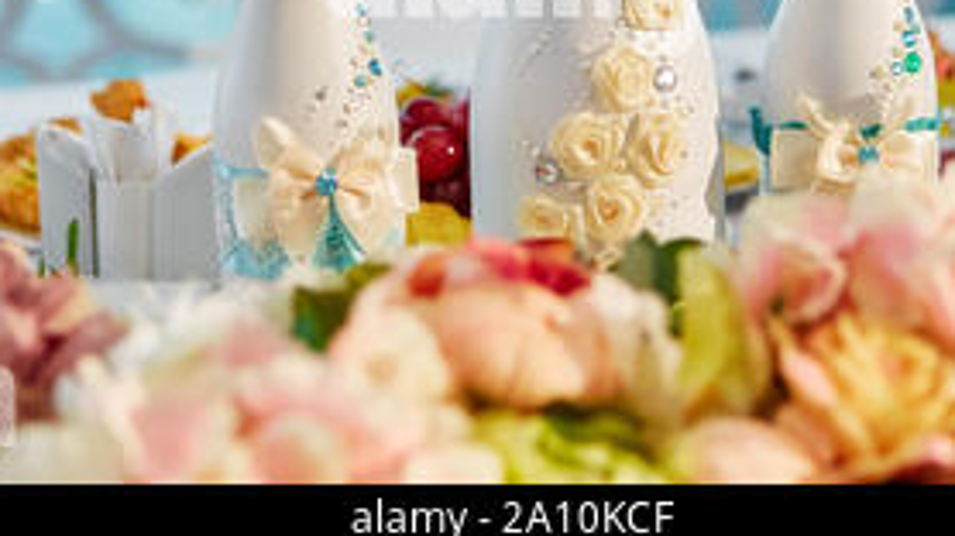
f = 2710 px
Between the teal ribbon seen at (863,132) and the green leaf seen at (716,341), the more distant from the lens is the teal ribbon.
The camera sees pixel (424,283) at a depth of 91.7cm.
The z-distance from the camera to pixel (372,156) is 126.9cm.
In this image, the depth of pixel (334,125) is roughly 127.3cm.
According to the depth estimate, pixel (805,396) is 87.7cm from the camera.
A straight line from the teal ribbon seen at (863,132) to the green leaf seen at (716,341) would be 44.2cm long.
